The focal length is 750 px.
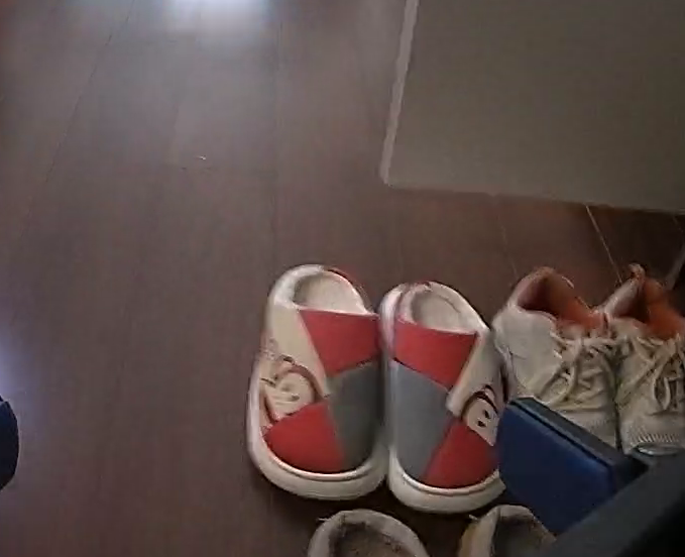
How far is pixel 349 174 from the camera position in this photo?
931 millimetres

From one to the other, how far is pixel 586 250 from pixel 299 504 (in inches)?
19.14

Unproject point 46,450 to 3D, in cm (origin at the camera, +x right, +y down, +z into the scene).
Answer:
(-24.7, 14.8, 59.4)

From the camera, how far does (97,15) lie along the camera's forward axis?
3.848 ft

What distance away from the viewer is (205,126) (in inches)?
38.04

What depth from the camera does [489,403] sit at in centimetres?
63.5

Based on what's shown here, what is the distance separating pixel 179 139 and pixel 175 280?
0.255m

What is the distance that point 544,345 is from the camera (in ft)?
2.273

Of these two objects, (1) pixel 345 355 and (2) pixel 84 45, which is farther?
(2) pixel 84 45

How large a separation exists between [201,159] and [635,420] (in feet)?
1.921

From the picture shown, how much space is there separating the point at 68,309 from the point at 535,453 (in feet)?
2.173

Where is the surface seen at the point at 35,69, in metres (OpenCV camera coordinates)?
(-0.453, -0.312, 1.030)

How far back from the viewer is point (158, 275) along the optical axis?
0.764 m

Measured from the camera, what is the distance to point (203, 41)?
44.94 inches

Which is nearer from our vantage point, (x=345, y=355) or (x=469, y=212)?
(x=345, y=355)

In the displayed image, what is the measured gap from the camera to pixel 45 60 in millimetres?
1052

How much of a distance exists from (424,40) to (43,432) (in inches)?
18.60

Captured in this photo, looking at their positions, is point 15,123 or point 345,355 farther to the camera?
point 15,123

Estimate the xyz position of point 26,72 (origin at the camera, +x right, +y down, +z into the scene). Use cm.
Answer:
(-46.4, -30.5, 102.0)

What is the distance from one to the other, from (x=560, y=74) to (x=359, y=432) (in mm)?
363

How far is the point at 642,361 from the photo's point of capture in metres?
0.684
